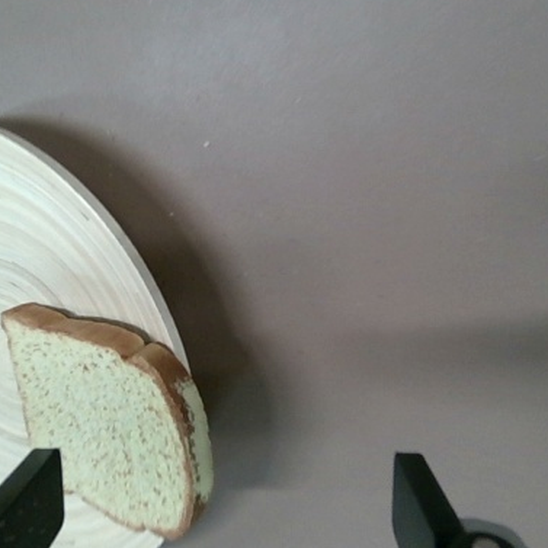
Query: how far forward must the claw go to be level with the bread located at (109, 399)
(in inches) Roughly is fine.
Result: 5
Query: Right or left: which way to slide the gripper toward the bread located at (109, 399)?
Result: left
